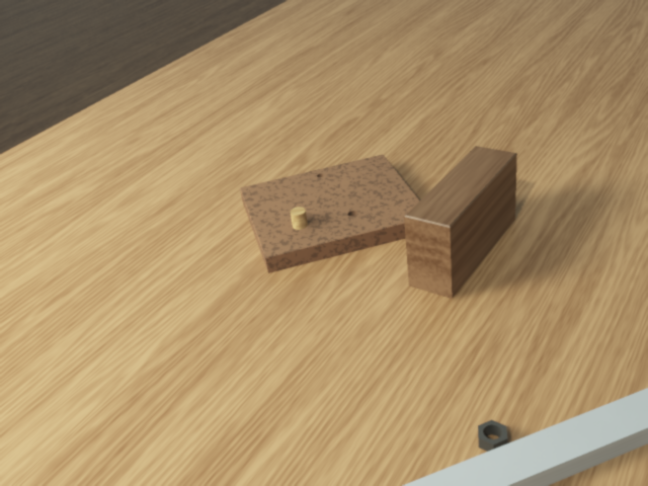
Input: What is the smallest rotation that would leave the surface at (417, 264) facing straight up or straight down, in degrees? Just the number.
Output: 90
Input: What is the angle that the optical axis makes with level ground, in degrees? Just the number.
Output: 33
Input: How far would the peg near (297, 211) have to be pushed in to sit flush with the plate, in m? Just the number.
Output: 0.011
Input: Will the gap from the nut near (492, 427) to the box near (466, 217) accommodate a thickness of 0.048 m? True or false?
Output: true
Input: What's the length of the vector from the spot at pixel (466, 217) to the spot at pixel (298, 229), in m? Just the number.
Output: 0.122
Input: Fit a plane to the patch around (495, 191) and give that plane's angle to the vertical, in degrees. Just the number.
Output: 0
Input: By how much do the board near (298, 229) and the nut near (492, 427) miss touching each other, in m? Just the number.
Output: 0.169
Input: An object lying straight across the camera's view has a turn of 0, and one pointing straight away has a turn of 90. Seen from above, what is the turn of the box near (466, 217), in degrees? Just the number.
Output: 55
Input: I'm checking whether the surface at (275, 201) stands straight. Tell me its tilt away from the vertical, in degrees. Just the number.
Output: 90
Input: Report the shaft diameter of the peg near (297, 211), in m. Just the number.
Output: 0.010
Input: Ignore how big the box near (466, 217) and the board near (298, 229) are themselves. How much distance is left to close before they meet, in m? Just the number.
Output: 0.015
